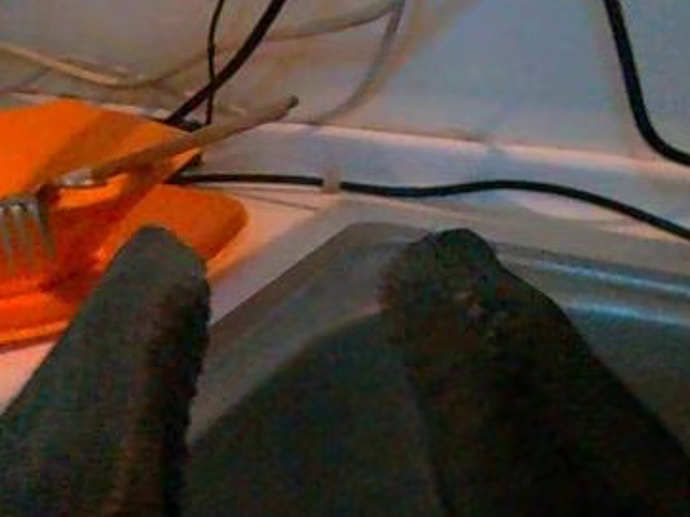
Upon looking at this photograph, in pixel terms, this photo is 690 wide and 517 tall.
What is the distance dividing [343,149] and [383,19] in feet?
0.267

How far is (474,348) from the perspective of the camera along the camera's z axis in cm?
8.1

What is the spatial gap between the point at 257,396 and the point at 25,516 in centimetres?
22.5

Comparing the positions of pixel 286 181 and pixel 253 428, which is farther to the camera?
pixel 286 181

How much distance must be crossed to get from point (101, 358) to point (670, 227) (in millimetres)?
374

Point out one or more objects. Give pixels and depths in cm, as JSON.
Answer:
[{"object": "fork", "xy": [135, 160], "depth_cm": 29.5}]

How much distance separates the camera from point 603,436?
0.230 feet

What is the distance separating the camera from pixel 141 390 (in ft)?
0.227

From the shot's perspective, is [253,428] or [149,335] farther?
[253,428]

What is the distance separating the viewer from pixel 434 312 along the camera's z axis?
90mm

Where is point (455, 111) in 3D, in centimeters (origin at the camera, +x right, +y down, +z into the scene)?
(6.1, -8.4, 43.8)

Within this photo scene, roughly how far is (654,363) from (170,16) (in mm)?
344

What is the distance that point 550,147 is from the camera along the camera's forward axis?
1.398ft

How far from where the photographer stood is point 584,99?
406 mm

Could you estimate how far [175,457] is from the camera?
6.9 cm

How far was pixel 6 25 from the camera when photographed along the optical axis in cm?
55.0

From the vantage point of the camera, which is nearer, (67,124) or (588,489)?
(588,489)

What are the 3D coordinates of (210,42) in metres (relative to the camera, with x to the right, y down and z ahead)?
(-0.084, -0.134, 0.460)
